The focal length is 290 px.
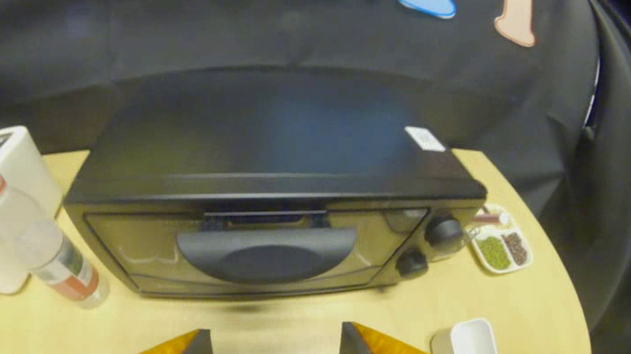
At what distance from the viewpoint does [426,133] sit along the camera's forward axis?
24.5cm

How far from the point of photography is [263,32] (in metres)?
0.441

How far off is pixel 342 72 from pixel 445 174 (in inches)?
16.46

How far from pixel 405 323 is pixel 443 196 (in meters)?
0.189

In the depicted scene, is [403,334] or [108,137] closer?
[108,137]

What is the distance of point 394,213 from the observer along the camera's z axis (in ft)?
0.574

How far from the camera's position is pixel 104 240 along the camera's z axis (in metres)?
0.145

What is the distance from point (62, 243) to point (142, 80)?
0.394 meters

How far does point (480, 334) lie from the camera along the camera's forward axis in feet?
0.797

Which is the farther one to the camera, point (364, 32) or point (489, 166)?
point (489, 166)

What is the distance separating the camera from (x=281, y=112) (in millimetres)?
228

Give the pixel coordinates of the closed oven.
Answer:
(272, 236)

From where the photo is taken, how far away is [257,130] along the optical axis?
0.197 metres

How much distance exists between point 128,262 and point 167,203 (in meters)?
0.089

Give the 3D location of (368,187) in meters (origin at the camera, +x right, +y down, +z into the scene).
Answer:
(0.031, 0.007, 0.165)

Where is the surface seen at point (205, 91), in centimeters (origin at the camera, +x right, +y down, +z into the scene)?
(-10.3, -9.7, 25.2)

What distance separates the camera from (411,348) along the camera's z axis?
10.4cm

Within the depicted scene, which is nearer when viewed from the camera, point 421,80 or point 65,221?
point 65,221
